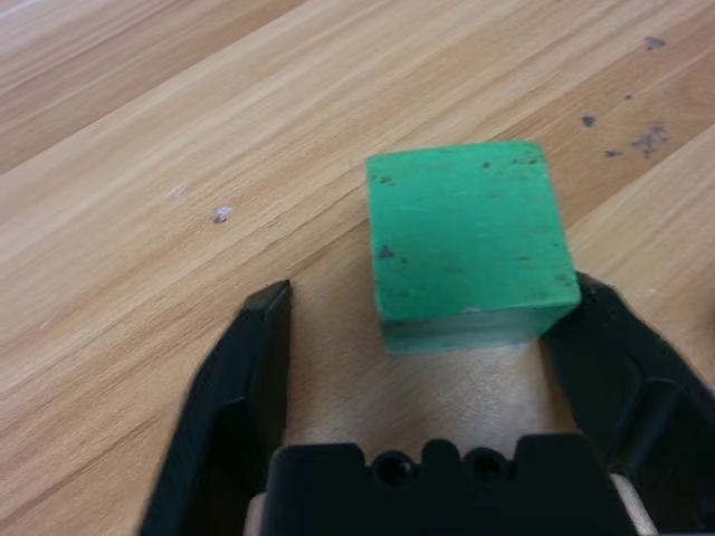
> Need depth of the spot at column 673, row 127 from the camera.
Around 14.0 cm.
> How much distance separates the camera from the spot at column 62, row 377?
Around 12.9 cm.
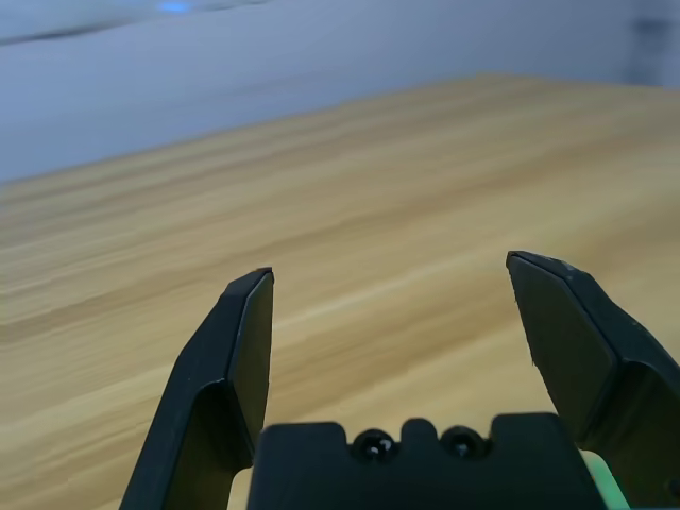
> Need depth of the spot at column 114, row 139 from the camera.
Around 70.5 cm.
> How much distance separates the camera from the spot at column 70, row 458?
Around 21.4 cm.
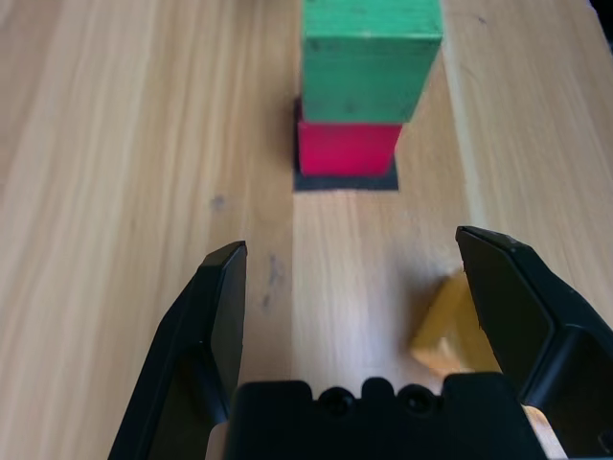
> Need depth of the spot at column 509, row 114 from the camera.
Around 19.1 cm.
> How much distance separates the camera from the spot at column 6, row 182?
Around 17.7 cm.
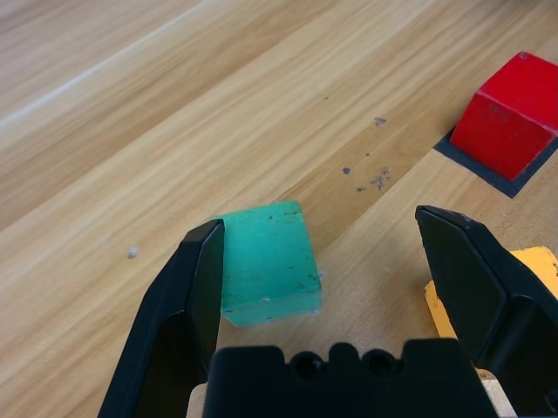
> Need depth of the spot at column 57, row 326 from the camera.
Around 16.7 cm.
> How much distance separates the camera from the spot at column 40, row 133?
Around 22.9 cm.
